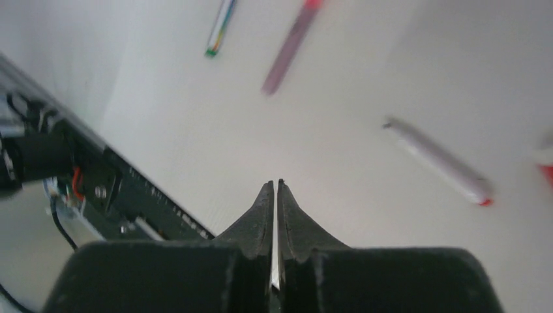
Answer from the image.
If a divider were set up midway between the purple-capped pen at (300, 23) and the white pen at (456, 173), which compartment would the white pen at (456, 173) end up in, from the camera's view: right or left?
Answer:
right
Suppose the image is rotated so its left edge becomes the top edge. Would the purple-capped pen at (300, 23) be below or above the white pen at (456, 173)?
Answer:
above
